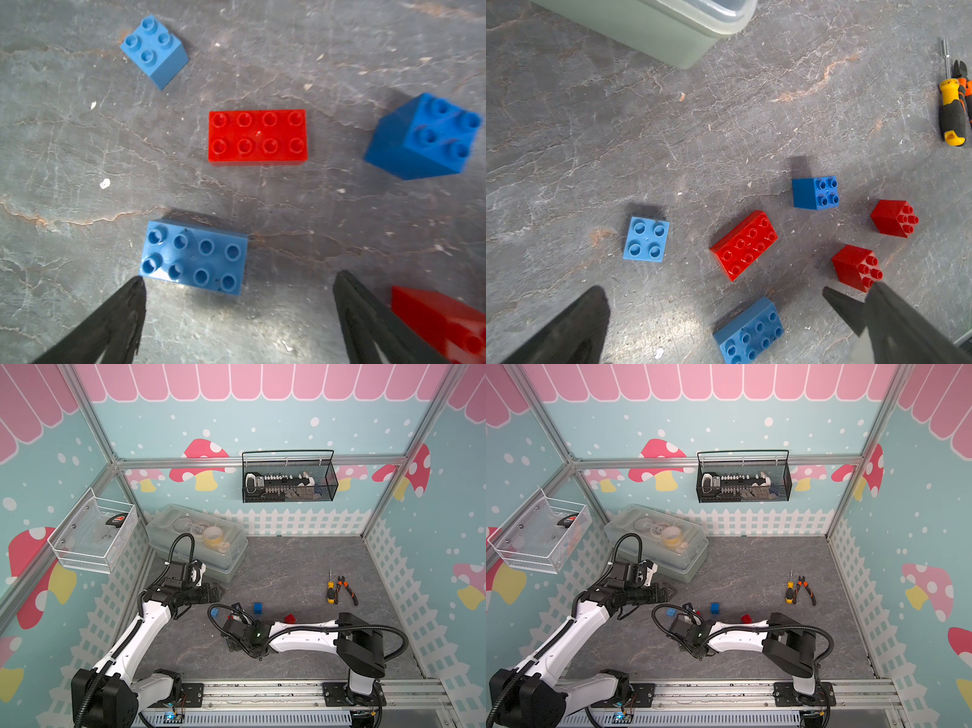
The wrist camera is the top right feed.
Q: Is the gripper going to be short of the long red brick seen at (744, 245) even after moving 60 millimeters in the direction it points? Return a boolean.
A: true
Q: Give me the fingertip distance to the long blue brick seen at (748, 335). In mm, please.
A: It measures 185 millimeters.
Q: L/R offset to the long red brick seen at (744, 245) from the tips, in mm?
A: Just about 11 millimeters right.
